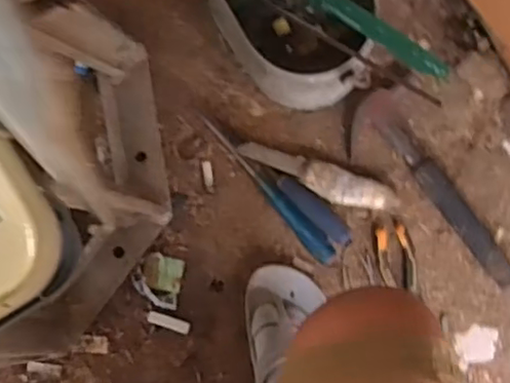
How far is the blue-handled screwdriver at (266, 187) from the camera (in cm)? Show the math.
Edges: (199, 117), (335, 258)
True span across the line of sight ≈ 24.8 cm
Span in pixels = √((335 - 199)² + (258 - 117)²) = 196 px
Focal length ≈ 640 px
Depth = focal length × true span / span in pixels = 640 × 24.8 / 196 = 81.0 cm
